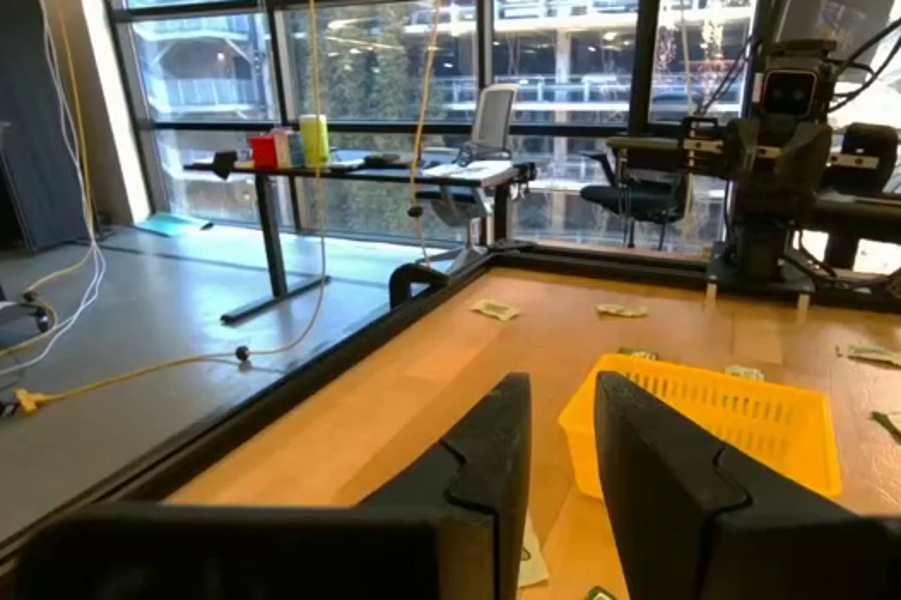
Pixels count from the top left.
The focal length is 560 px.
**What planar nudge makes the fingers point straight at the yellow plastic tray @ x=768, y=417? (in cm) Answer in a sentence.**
Aiming the tool tip at the yellow plastic tray @ x=768, y=417 without moving forward requires 17.7 cm to the right and 15.4 cm down.

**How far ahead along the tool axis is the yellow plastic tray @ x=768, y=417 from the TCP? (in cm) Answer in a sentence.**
The forward offset of the yellow plastic tray @ x=768, y=417 from the gripper's fingertips along the gripper's axis is 23.5 cm.

